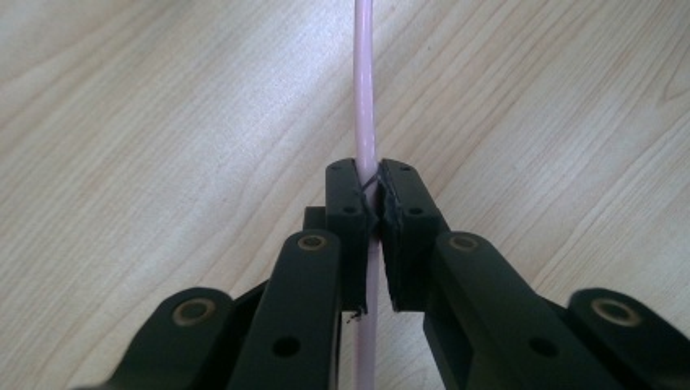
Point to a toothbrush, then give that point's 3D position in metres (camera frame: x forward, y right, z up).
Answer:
(365, 122), at (0.101, 0.006, 0.020)

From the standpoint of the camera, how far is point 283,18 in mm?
162

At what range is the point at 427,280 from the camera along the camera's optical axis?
84 mm

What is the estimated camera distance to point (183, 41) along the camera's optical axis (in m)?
0.160

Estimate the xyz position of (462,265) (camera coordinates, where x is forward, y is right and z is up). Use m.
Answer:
(0.069, 0.024, -0.014)

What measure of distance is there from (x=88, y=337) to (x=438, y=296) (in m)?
0.171

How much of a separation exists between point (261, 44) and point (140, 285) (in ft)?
0.412

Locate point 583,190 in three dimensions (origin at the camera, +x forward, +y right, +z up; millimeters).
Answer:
(177, 121, 2)

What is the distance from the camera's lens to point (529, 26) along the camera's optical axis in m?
0.170

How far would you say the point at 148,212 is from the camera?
0.163 metres

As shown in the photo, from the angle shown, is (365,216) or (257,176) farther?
(257,176)

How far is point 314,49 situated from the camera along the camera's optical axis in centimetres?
16.4

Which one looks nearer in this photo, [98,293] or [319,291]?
[319,291]

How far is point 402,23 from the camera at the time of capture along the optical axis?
16.6cm

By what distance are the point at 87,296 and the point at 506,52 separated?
231 mm

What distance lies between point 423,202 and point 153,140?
0.435 feet

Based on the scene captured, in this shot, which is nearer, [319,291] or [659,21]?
[319,291]

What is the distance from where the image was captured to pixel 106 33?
0.157 meters
